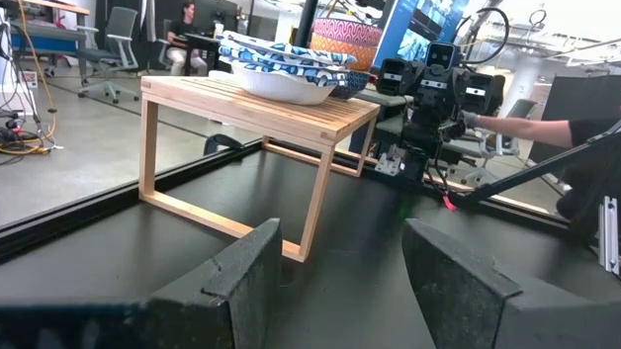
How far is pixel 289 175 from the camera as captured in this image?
2.142 feet

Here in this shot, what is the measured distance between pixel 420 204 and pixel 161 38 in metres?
4.50

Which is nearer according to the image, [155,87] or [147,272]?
[147,272]

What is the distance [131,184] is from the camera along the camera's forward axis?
0.44 metres

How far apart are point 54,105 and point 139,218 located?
157.31 inches

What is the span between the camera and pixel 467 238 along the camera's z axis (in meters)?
0.55

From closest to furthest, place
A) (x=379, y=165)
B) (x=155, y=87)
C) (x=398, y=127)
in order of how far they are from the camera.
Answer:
(x=155, y=87) < (x=379, y=165) < (x=398, y=127)

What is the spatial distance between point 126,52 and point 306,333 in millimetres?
4537

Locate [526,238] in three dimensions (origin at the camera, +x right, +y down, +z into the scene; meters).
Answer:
(0.416, 0.124, 0.605)

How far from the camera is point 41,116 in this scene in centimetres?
294.4

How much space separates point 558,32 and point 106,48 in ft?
18.22

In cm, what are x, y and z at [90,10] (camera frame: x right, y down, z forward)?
(-282.3, -210.6, 410.6)

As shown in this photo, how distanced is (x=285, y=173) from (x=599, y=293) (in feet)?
1.81

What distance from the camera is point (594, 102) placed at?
3.42m

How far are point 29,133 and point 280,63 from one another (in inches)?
122.91

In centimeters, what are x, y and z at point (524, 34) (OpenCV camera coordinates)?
(267.1, -175.2, 392.8)

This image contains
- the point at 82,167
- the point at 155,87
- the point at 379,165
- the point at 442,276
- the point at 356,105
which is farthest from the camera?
the point at 82,167

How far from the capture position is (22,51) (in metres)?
2.83

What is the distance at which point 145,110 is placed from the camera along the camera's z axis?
1.324ft

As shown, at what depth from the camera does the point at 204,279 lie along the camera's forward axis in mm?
64

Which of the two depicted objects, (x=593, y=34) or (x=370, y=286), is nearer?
(x=370, y=286)

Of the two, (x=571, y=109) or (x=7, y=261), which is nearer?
(x=7, y=261)

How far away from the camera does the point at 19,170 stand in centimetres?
208.6
